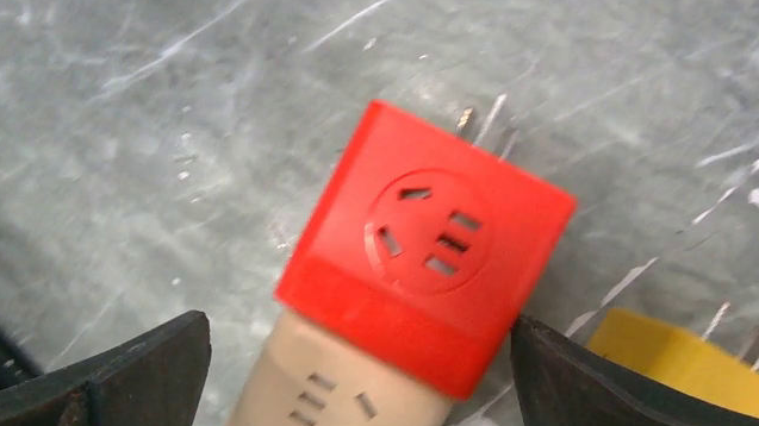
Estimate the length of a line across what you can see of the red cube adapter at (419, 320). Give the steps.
Physical size ≈ 5.7 cm
Opposite edges: (294, 253), (491, 358)
Apparent size = sqrt((491 - 294)^2 + (358 - 253)^2) = 223 px
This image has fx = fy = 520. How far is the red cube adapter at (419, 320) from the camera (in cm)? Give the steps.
Depth = focal length * physical size / apparent size = 520 * 5.7 / 223 = 13.3 cm
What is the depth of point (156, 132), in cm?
20.8
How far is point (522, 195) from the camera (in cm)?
12.5
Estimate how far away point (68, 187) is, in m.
0.220
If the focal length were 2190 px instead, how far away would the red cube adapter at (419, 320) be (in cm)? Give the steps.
Depth = focal length * physical size / apparent size = 2190 * 5.7 / 223 = 56.0 cm
